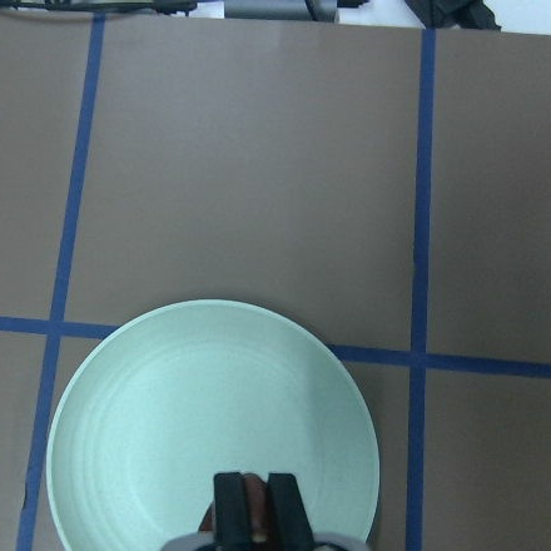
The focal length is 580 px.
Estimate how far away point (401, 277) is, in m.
0.385
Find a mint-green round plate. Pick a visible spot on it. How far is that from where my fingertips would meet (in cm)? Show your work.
Where the fingertips would meet: pixel (253, 510), depth ~ 16.0 cm
Mint-green round plate: pixel (200, 388), depth ~ 37.6 cm
Ahead = object depth - fingertip depth = 37.6 - 16.0 = 21.6 cm
Right of the fingertips ~ -1.8 cm
Down from the fingertips ~ 0.0 cm
Distance = sqrt(ahead**2 + right**2 + down**2) = sqrt(21.6**2 + (-1.8)**2 + 0.0**2) = 21.7 cm
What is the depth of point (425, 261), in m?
0.385
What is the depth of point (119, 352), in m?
0.371
